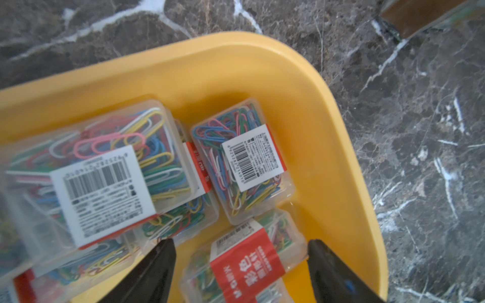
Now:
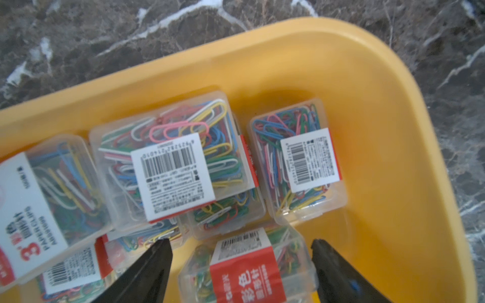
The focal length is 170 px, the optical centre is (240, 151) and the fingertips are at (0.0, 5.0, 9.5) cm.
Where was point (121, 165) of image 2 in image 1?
[41, 187]
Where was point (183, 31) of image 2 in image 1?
[121, 36]
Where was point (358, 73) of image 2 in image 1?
[286, 81]
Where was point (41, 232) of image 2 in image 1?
out of view
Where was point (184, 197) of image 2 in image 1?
[120, 215]
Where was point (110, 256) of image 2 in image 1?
[39, 295]
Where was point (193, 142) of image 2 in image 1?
[127, 155]
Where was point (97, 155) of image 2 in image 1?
[6, 180]
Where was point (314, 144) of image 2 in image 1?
[255, 142]
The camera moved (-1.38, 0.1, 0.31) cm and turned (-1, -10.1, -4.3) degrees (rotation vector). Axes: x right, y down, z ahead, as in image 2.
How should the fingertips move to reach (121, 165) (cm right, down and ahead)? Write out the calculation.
Same point in image 1: (41, 187)
Lens distortion: small
Without the rotation = (41, 187) rotated by (1, 10.1, 4.3) degrees = (99, 167)
Parallax in x = 99 - 121 = -22 px
Pixels from centre = 99 - 240 = -141 px
Depth = (focal length * move right - pixels from centre * move ahead) / parallax = (170 * (-1.38) - (-141) * 0.31) / (-22) = (-234.6 - (-43.71)) / (-22) = -190.89 / (-22) = 8.7 cm
Right of the camera = (x - centre x) * depth / focal length = (121 - 240) * 8.7 / 170 = -6.1 cm
Down from the camera = (y - centre y) * depth / focal length = (165 - 151) * 8.7 / 170 = 0.7 cm
Offset = (right, down, depth) - fingertips = (-6.1, 0.7, 8.7) - (0.0, 5.0, 9.5) = (-6.1, -4.3, -0.8) cm
If I closed now, would that point be between the fingertips? no
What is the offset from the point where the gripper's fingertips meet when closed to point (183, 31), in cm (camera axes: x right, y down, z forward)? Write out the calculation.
Same point in image 1: (121, 36)
Lens distortion: small
Without the rotation = (121, 36) rotated by (1, 10.1, 4.3) degrees = (168, 36)
Parallax in x = 168 - 183 = -15 px
Pixels from centre = 168 - 240 = -72 px
Depth = (focal length * move right - pixels from centre * move ahead) / parallax = (170 * (-1.38) - (-72) * 0.31) / (-15) = (-234.6 - (-22.32)) / (-15) = -212.28 / (-15) = 14.2 cm
Right of the camera ~ -4.7 cm
Down from the camera ~ -9.4 cm
Offset = (right, down, depth) - fingertips = (-4.7, -9.4, 14.2) - (0.0, 5.0, 9.5) = (-4.7, -14.4, 4.7) cm
If I closed now, would that point be between the fingertips? no
